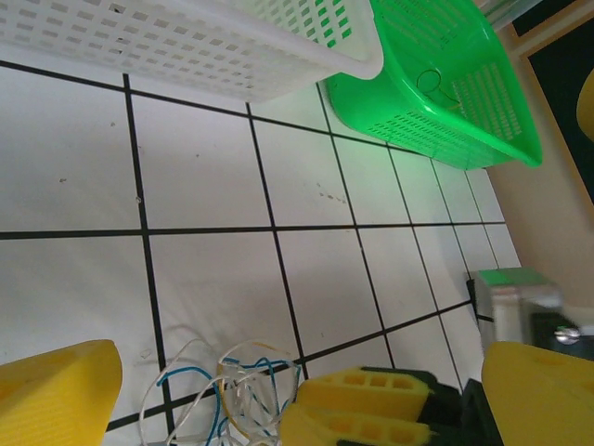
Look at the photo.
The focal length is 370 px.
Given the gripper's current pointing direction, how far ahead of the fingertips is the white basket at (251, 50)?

171 mm or so.

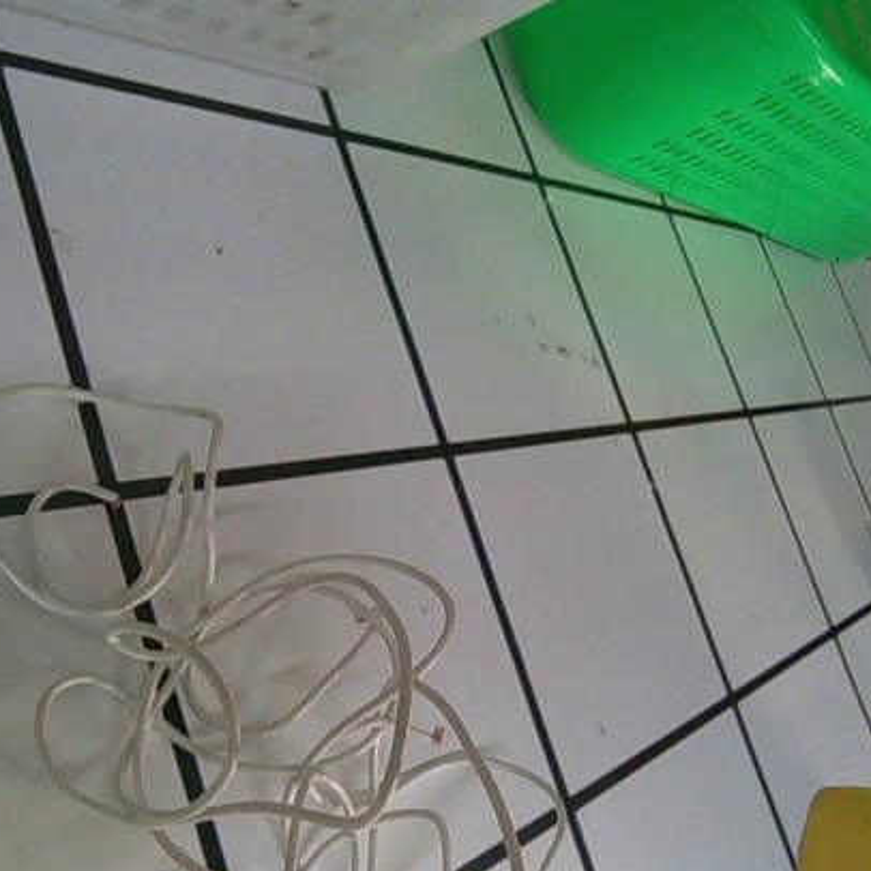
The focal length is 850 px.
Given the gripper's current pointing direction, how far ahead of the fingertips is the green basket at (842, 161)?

307 mm or so.

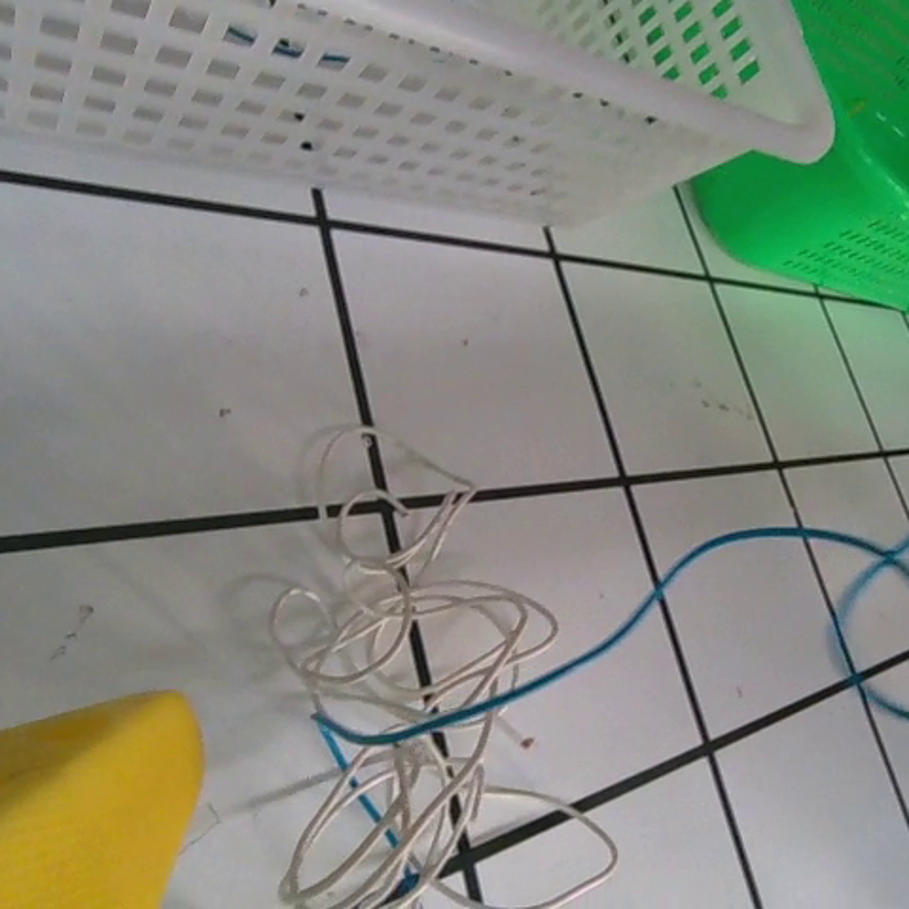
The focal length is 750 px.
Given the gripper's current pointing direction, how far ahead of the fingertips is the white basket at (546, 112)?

161 mm or so.

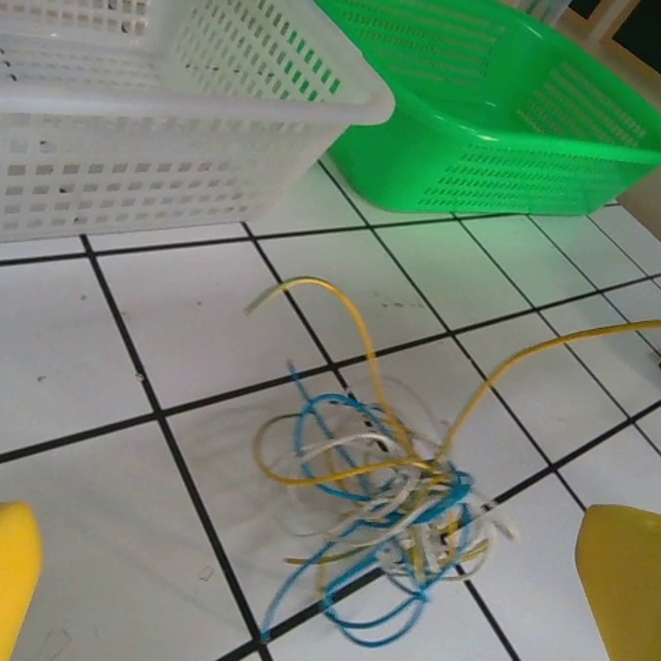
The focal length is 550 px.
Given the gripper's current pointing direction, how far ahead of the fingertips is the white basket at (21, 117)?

134 mm or so.

